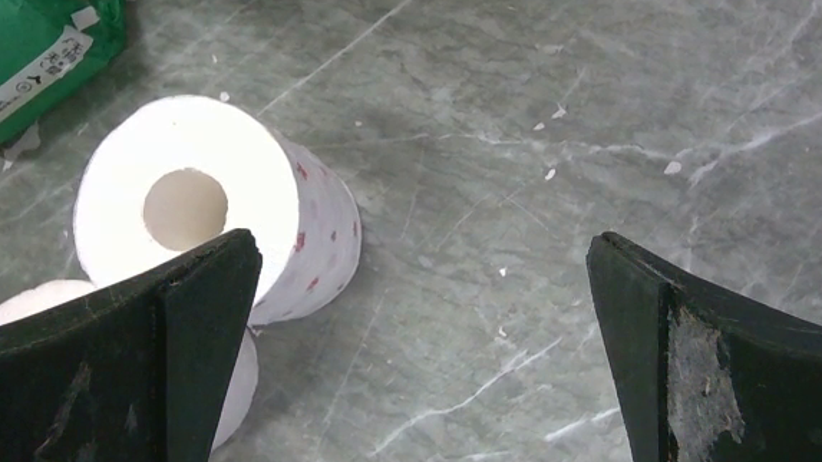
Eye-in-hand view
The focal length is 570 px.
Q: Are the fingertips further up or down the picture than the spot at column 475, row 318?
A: Up.
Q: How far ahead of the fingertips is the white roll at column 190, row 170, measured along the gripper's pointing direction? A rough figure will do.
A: 8 centimetres.
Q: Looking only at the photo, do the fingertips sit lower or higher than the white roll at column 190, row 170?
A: Lower.
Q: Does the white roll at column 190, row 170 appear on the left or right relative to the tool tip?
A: Left.
